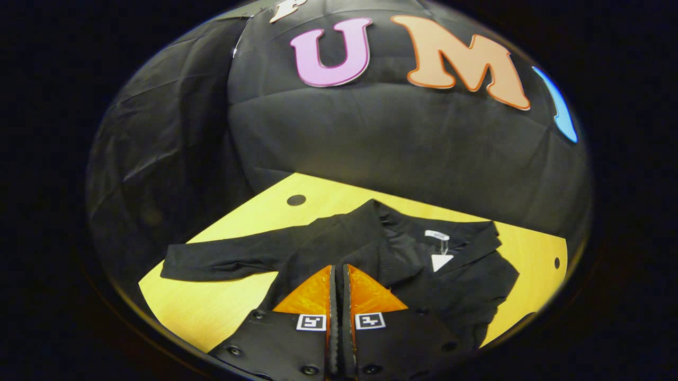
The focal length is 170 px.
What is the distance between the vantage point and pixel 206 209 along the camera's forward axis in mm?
728

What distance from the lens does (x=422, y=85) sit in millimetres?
296

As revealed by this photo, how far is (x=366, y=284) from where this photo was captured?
0.348ft

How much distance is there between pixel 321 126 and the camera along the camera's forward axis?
50.9 centimetres

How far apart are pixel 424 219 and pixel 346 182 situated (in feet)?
1.070

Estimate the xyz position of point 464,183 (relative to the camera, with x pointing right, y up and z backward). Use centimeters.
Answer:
(37.3, 7.6, -39.7)

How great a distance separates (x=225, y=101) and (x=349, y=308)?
3.373 feet

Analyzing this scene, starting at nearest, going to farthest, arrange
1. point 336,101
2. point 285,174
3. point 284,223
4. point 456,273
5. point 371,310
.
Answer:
point 371,310 → point 456,273 → point 284,223 → point 336,101 → point 285,174

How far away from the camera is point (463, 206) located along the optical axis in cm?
43.4

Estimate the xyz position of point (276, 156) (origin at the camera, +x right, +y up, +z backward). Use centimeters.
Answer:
(-24.5, 24.1, -67.5)

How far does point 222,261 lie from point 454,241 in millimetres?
445

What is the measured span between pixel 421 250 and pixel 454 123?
1.198ft

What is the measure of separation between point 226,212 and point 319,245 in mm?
808

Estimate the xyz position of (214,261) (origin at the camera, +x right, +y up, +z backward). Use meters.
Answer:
(-0.229, -0.119, -0.259)

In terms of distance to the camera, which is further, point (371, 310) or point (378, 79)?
point (378, 79)

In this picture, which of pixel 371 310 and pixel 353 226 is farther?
pixel 353 226

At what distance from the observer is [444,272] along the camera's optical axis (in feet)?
0.729

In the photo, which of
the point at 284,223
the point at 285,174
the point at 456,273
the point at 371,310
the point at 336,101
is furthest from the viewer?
the point at 285,174

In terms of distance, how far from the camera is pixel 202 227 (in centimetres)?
72.3

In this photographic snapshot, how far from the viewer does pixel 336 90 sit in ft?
1.340

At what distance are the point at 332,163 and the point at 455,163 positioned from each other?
1.282 feet

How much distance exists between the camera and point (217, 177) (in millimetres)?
745

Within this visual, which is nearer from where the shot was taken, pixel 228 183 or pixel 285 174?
pixel 285 174
